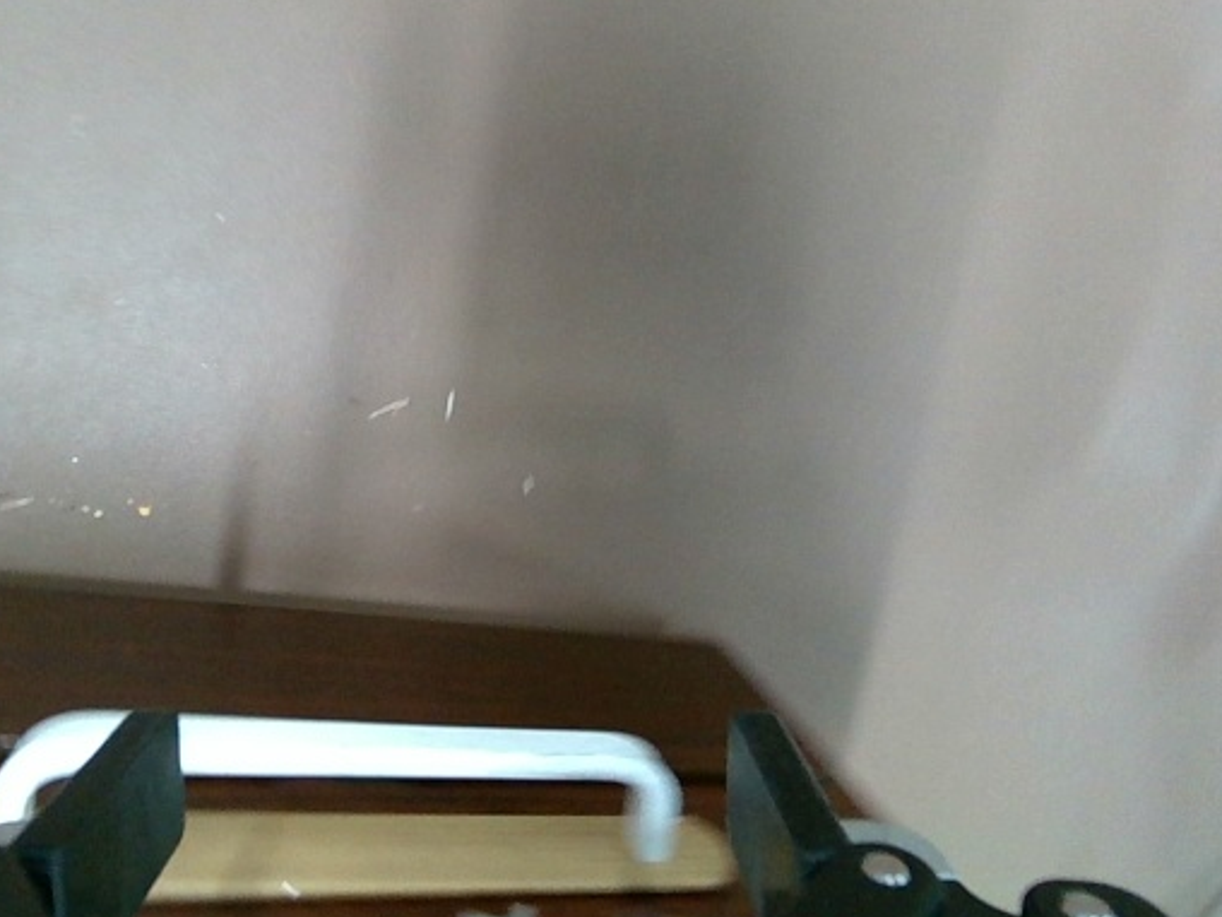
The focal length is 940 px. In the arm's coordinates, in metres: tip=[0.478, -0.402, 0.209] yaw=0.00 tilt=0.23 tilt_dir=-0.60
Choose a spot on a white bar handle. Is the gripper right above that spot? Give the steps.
White bar handle: pixel (222, 747)
Going straight down, the gripper lands at: (384, 427)
Error right in the picture ≈ -0.048 m
Error up in the picture ≈ -0.030 m
Picture right, in the arm's axes = (cos(yaw), sin(yaw)) = (cos(0.00), sin(0.00)) = (1.000, 0.000)
Picture up, in the arm's axes = (-sin(yaw), cos(yaw)) = (0.000, 1.000)
Move = error right · picture right + error up · picture up = -0.048 · (1.000, 0.000) + (-0.030) · (0.000, 1.000) = (-0.048, -0.030) m
Target = tip + move = (0.478, -0.402) + (-0.048, -0.030) = (0.430, -0.432) m
Length of the move = √((-0.048)² + (-0.030)²) = 0.057 m
Lined up (within 0.02 m)? 0.057 ≥ 0.02, so no
